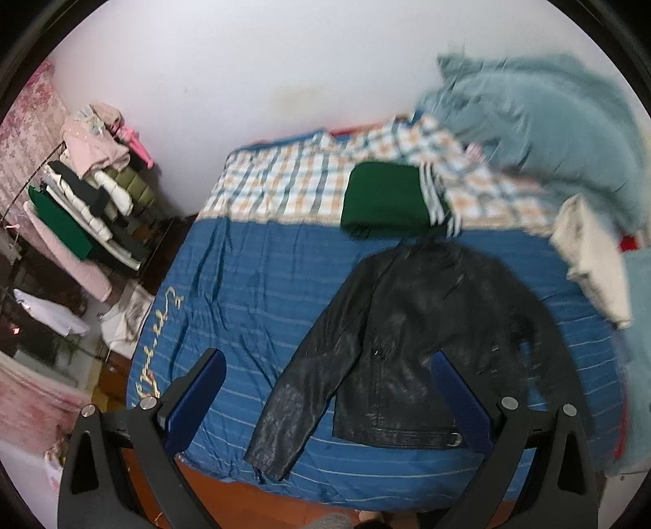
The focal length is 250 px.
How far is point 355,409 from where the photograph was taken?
44.8 centimetres

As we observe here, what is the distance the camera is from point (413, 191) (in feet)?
2.211

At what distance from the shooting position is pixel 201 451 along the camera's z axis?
18.52 inches

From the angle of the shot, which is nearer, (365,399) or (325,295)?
(365,399)

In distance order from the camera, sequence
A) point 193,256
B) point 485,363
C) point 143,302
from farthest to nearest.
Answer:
point 143,302 > point 193,256 > point 485,363

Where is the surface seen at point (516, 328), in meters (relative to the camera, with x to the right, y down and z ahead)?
(0.424, 0.117, 0.431)

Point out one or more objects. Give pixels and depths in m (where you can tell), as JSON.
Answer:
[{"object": "checked sheet", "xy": [284, 184], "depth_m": 0.974}, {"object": "black leather jacket", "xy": [407, 333], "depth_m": 0.511}, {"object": "rumpled teal duvet", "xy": [541, 134]}, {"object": "clothes rack", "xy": [81, 195]}, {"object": "blue striped bedspread", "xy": [260, 292], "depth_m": 0.697}, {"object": "cream folded cloth", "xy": [589, 255]}]

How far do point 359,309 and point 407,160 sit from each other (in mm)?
586

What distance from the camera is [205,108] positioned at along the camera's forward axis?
1.107 metres

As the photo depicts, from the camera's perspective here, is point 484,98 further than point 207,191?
No

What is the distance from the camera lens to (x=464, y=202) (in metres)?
0.661

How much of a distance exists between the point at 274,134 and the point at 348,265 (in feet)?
3.456

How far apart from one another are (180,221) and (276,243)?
174.8cm

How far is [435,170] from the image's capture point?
2.425 ft

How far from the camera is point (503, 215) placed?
1.980 ft

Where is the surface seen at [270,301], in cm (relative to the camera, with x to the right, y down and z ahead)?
(-14.9, 6.7, 67.0)

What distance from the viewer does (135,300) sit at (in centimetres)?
149.1

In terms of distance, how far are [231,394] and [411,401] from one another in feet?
1.362
